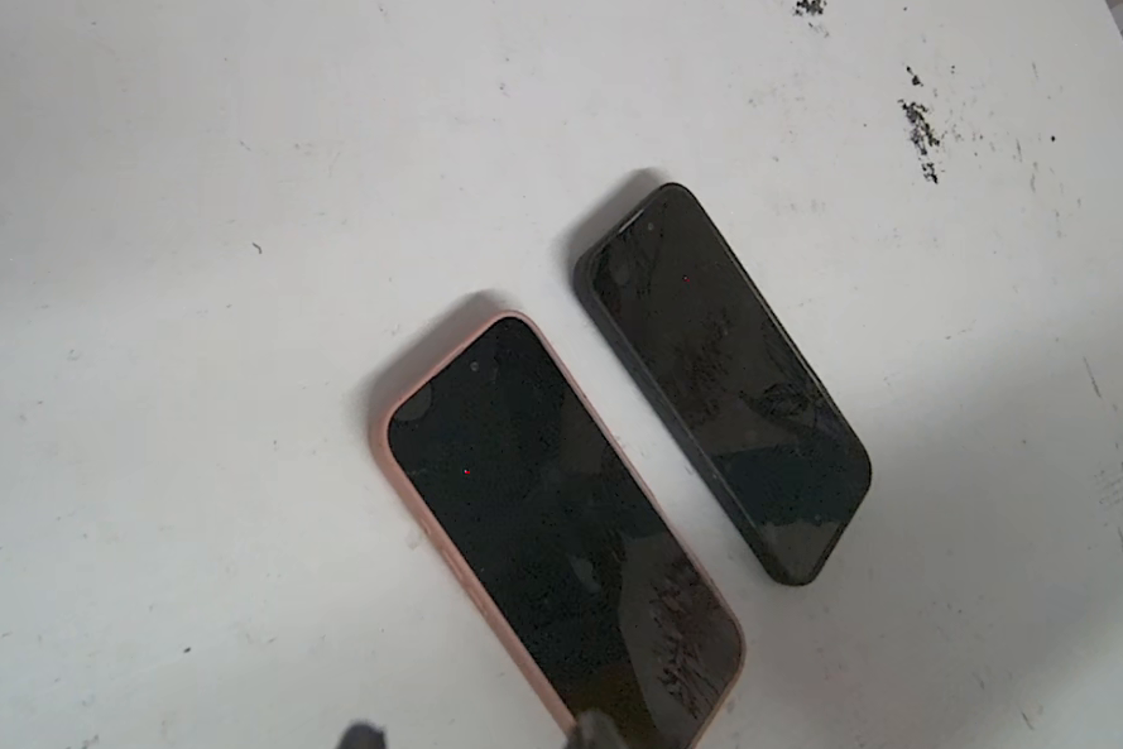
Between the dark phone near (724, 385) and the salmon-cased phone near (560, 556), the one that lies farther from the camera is the dark phone.
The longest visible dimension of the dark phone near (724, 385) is 15.0 cm.
